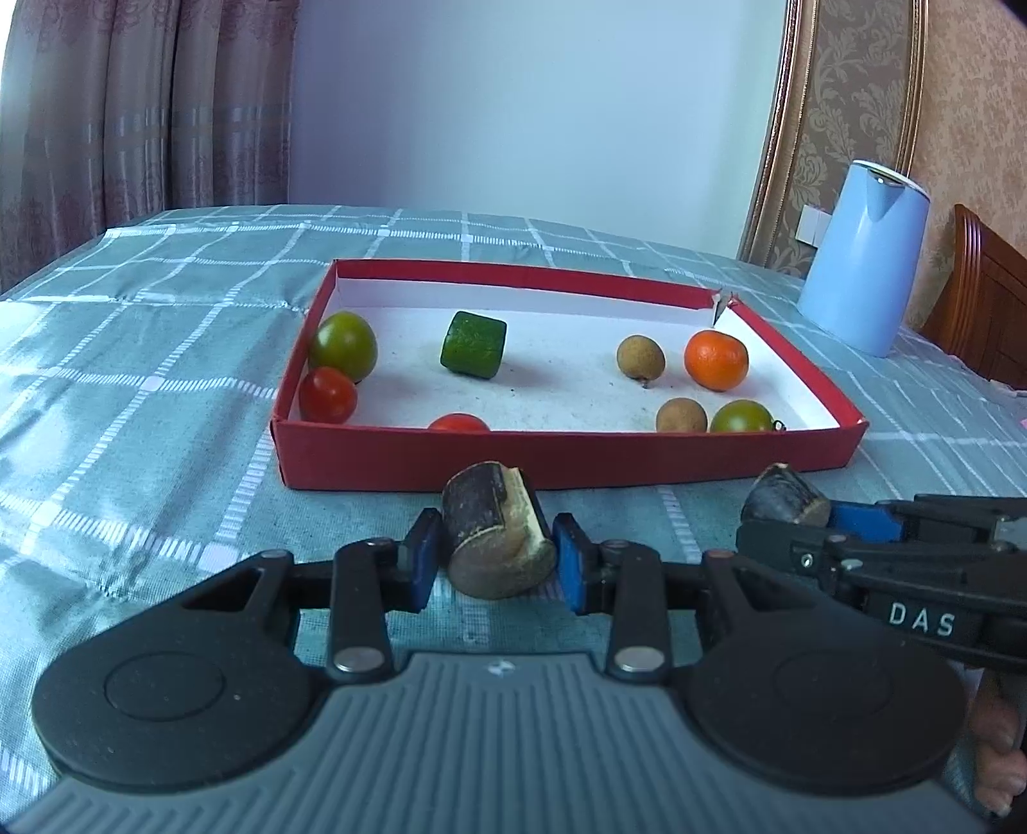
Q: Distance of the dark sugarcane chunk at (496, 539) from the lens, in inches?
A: Maybe 5 inches.
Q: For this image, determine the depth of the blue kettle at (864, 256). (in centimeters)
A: It's about 43 centimeters away.
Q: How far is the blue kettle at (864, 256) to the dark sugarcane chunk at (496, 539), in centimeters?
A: My estimate is 57 centimeters.
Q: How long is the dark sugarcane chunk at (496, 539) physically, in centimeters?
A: I make the dark sugarcane chunk at (496, 539) about 4 centimeters.
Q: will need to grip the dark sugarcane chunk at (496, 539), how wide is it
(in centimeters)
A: Somewhere near 3 centimeters.
